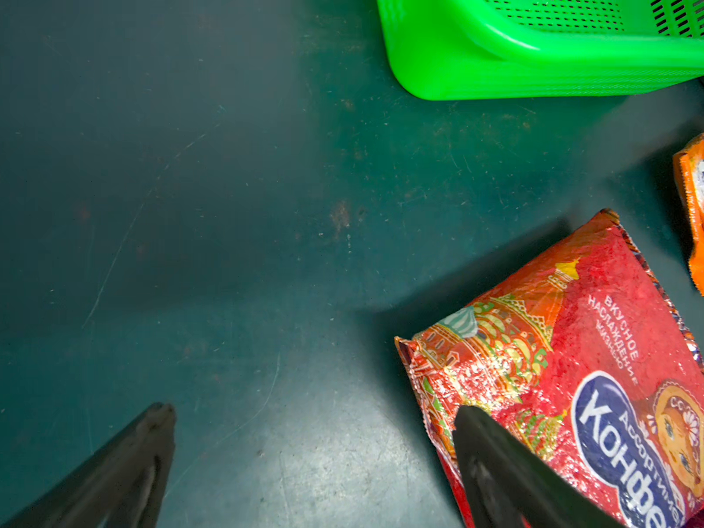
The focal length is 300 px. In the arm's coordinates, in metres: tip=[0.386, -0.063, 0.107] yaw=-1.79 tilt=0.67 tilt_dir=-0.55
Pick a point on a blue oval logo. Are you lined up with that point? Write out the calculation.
Blue oval logo: pixel (623, 459)
Where the gripper would land if lowered vertically: (278, 367)
Gap right in the picture ≈ 0.217 m
Gap up in the picture ≈ -0.057 m
Picture right, in the arm's axes = (cos(yaw), sin(yaw)) = (cos(-1.79), sin(-1.79)) = (-0.217, -0.976)
Picture up, in the arm's axes = (-sin(yaw), cos(yaw)) = (0.976, -0.217)
Move = gap right × picture right + gap up × picture up = 0.217 × (-0.217, -0.976) + (-0.057) × (0.976, -0.217) = (-0.103, -0.199) m
Goal = tip + move = (0.386, -0.063) + (-0.103, -0.199) = (0.283, -0.262) m
Length of the move = √((-0.103)² + (-0.199)²) = 0.224 m
Lined up (within 0.02 m)? 0.224 ≥ 0.02, so no
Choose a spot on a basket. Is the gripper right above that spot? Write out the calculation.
Basket: pixel (464, 48)
Where the gripper would land if lowered vertically: (278, 367)
Gap right in the picture ≈ 0.100 m
Gap up in the picture ≈ 0.176 m
Picture right, in the arm's axes = (cos(yaw), sin(yaw)) = (cos(-1.79), sin(-1.79)) = (-0.217, -0.976)
Picture up, in the arm's axes = (-sin(yaw), cos(yaw)) = (0.976, -0.217)
Move = gap right × picture right + gap up × picture up = 0.100 × (-0.217, -0.976) + 0.176 × (0.976, -0.217) = (0.150, -0.136) m
Goal = tip + move = (0.386, -0.063) + (0.150, -0.136) = (0.536, -0.199) m
Length of the move = √(0.150² + (-0.136)²) = 0.202 m
Lined up (within 0.02 m)? 0.202 ≥ 0.02, so no
